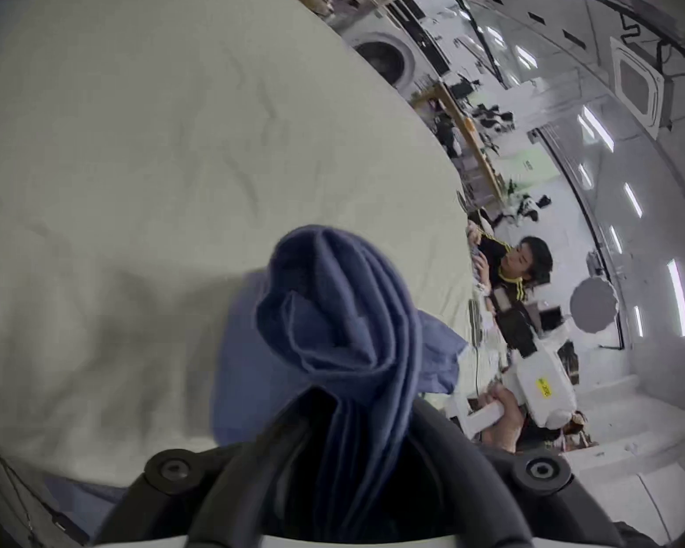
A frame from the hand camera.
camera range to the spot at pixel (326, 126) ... 0.407 metres
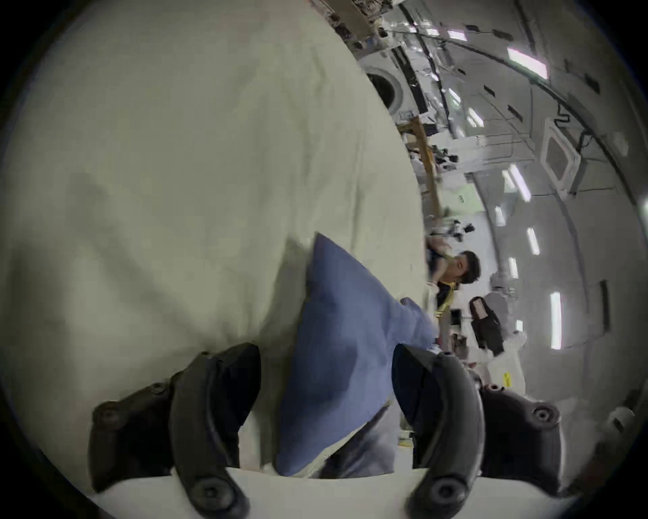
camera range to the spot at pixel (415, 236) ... 0.664 metres
